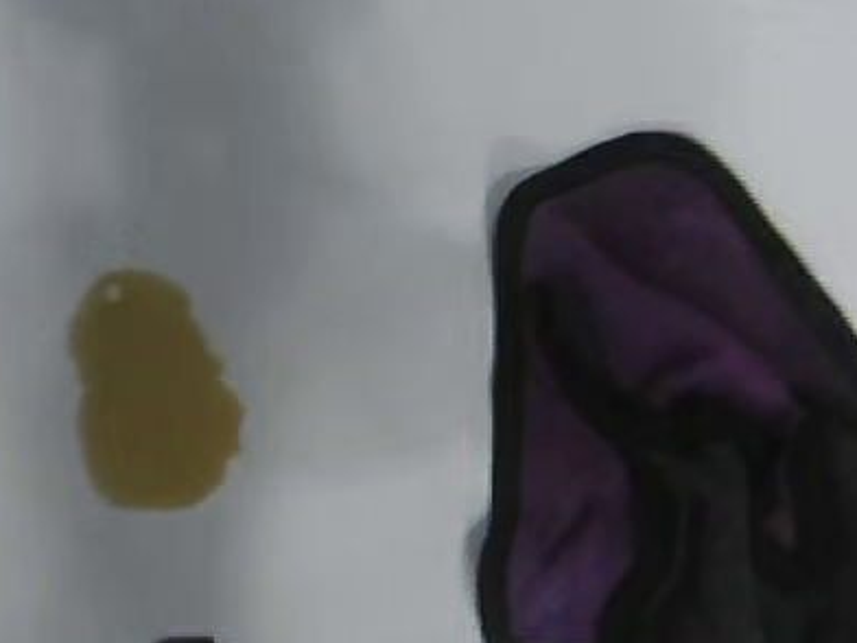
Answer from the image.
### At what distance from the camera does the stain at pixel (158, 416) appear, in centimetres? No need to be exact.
Approx. 28 centimetres

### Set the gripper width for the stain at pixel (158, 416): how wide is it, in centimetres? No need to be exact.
Approx. 4 centimetres

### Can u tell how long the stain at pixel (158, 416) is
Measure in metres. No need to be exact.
Approx. 0.06 metres

